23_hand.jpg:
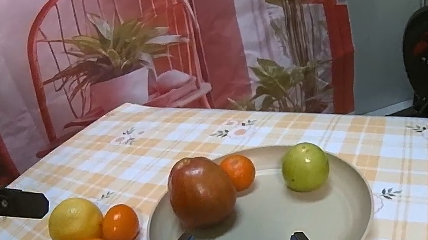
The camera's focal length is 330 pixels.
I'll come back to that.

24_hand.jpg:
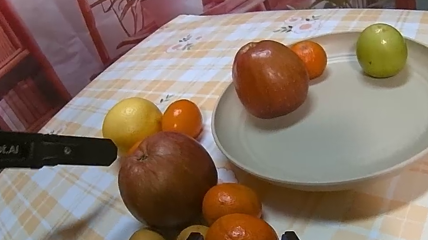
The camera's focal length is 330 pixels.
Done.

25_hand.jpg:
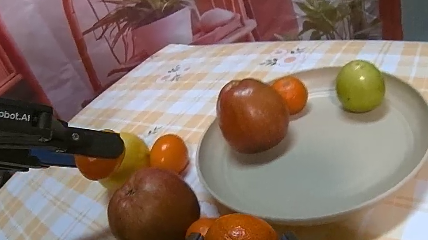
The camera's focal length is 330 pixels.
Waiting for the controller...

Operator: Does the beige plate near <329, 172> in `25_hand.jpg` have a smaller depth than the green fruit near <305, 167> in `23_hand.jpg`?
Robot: Yes.
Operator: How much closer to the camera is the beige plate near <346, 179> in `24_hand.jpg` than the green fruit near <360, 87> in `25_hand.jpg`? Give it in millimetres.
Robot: 90
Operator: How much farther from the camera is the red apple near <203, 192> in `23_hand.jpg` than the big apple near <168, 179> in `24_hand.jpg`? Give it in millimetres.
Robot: 81
